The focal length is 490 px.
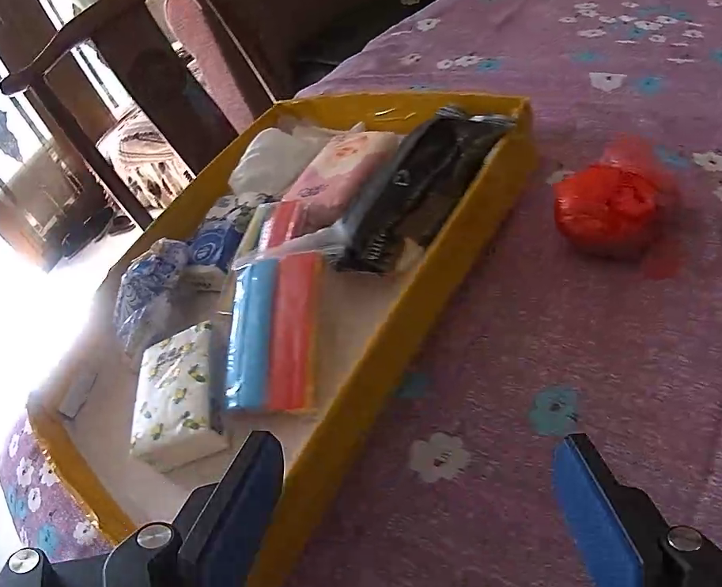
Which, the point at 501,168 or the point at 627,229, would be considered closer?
the point at 627,229

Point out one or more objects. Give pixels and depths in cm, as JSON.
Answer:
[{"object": "blue-and-red sponge pack", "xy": [275, 343], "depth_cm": 22.9}, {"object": "black pouch", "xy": [425, 185], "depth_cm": 26.4}, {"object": "dark wooden chair", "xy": [125, 27], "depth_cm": 69.9}, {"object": "pink tissue pack", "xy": [346, 165], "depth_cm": 31.3}, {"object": "yellow tray", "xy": [489, 197], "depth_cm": 23.9}, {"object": "red plastic bag", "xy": [615, 201], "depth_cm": 20.3}]

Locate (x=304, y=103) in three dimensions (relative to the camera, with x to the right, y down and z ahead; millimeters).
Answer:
(-51, -160, 387)

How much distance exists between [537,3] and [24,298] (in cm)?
315.5

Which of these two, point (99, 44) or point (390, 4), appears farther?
point (390, 4)

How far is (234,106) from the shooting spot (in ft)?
4.533

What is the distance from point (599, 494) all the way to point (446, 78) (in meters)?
0.408

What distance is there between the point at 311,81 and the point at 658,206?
53.74 inches

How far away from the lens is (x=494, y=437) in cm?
18.7

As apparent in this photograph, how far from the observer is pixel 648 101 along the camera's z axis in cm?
27.9

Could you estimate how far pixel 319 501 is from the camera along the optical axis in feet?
0.601

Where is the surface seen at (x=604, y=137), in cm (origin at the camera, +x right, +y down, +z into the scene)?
(15.5, -10.4, 27.6)

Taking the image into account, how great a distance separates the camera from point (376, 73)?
1.500ft

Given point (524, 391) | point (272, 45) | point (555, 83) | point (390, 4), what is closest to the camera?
point (524, 391)

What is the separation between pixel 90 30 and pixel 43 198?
2514 mm

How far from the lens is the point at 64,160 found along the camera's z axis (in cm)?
263.5

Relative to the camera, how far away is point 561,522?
153mm

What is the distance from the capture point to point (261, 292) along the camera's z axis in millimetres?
246
